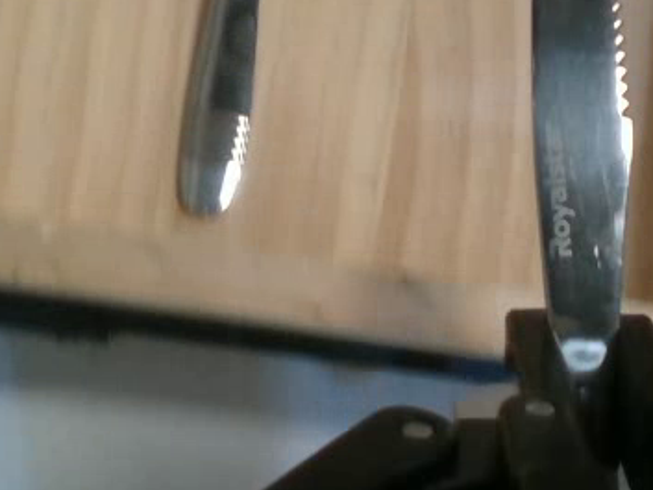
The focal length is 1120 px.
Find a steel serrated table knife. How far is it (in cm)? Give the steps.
Position in the image: (581, 124)
Edges: (533, 65), (622, 62)
Span in pixels = sqrt((622 - 533)^2 + (65 - 62)^2) = 89 px
True span ≈ 1.4 cm
Depth = focal length * true span / span in pixels = 1120 * 1.4 / 89 = 17.6 cm
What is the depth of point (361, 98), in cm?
35.5
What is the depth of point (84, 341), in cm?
35.1
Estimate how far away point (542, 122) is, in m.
0.178
